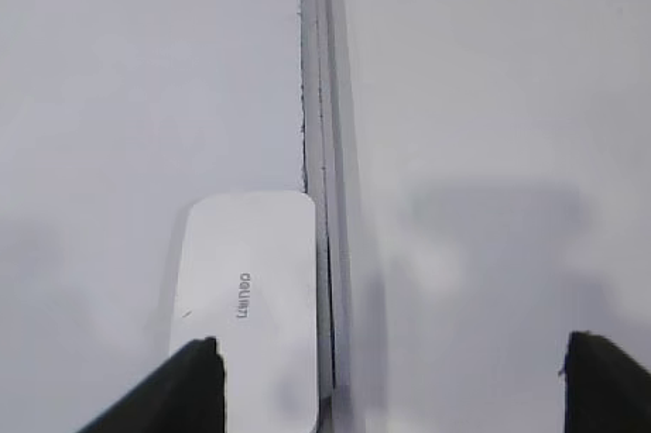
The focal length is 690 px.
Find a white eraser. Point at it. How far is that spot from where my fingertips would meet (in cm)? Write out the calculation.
Where the fingertips would meet: at (393, 380), depth: about 12.1 cm
White eraser: at (245, 295), depth: about 30.0 cm
Forward = object depth - fingertip depth = 30.0 - 12.1 = 17.9 cm
Right of the fingertips: about -6.6 cm
Down from the fingertips: about 0.1 cm
Total distance = sqrt(forward^2 + right^2 + down^2) = sqrt(17.9^2 + (-6.6)^2 + 0.1^2) = 19.1 cm
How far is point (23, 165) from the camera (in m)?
0.391
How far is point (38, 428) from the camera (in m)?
0.300
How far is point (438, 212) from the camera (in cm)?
39.3
